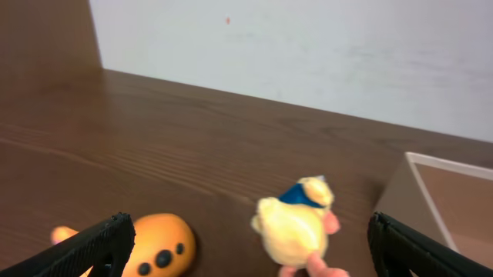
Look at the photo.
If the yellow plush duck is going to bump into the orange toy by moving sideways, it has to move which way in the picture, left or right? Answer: Left.
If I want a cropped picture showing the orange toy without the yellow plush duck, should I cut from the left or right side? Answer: Right.
